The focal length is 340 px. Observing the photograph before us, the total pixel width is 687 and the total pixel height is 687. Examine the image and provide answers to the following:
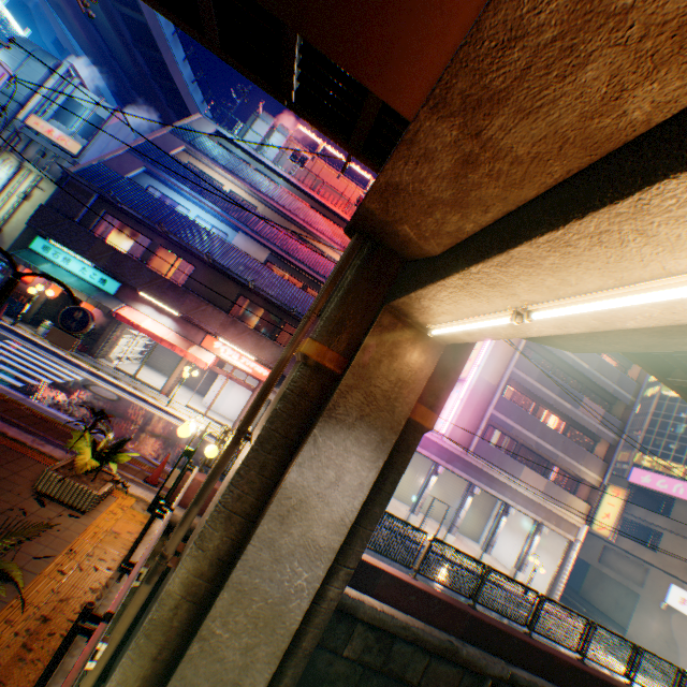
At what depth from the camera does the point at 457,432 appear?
71.1 ft

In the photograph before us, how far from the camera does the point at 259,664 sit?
5.88 metres

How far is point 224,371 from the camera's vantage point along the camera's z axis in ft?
63.4

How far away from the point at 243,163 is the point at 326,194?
6546 mm

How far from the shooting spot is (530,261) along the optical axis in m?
3.36

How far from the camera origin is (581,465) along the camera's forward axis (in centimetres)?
2350

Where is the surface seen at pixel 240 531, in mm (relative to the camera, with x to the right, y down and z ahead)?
(-1870, 3436, 6266)

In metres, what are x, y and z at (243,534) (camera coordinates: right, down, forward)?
(-1.83, 3.48, 6.27)

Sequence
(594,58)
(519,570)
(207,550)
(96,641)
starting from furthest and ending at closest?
(519,570)
(207,550)
(96,641)
(594,58)

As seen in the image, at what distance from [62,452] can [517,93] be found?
402 inches

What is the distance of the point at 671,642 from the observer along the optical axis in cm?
2400

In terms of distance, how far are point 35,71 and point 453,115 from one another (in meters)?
26.7

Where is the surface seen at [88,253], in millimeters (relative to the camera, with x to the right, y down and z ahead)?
(-12339, -4338, 16625)

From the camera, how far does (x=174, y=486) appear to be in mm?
8086

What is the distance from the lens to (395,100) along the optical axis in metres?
4.28

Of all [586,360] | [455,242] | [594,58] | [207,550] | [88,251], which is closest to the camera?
[594,58]

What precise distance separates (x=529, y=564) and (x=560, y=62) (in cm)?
3123

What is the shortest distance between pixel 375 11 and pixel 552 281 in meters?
3.27

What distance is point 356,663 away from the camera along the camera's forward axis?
29.4 feet

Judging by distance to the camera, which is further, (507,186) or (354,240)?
(354,240)

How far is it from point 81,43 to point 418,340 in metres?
51.4

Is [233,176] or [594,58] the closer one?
[594,58]

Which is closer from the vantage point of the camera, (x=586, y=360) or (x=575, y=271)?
(x=575, y=271)
